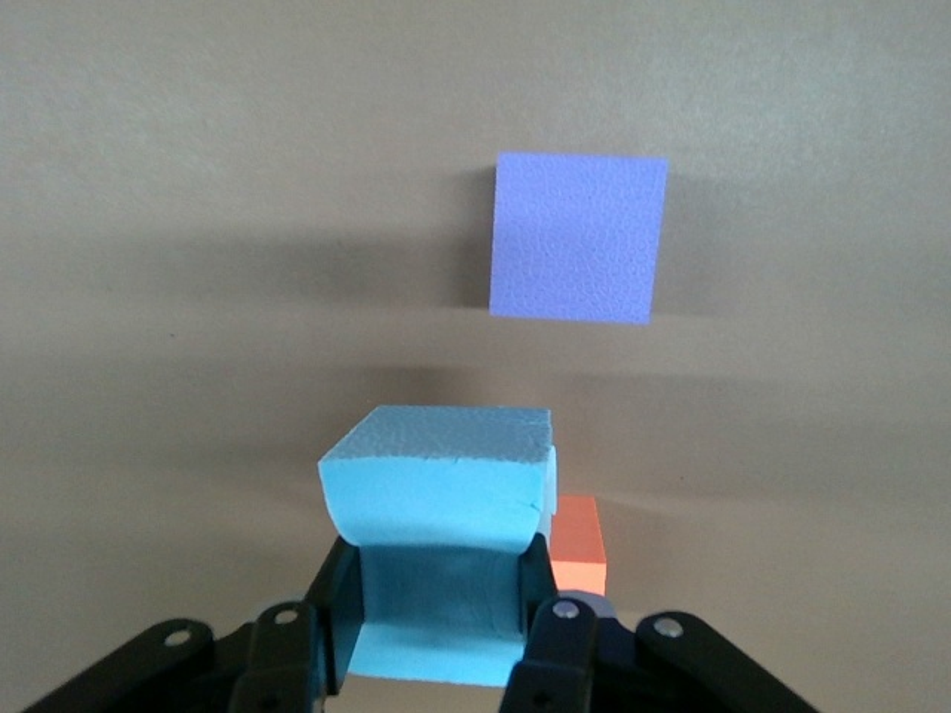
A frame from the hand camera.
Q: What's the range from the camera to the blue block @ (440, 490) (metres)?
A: Around 0.136 metres
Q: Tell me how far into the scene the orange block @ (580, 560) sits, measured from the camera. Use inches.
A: Around 9.7 inches
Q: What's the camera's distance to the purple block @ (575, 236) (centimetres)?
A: Around 20.5 centimetres
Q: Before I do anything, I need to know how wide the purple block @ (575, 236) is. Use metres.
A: Around 0.058 metres
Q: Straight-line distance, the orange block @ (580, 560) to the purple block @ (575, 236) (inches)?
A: Around 5.4 inches
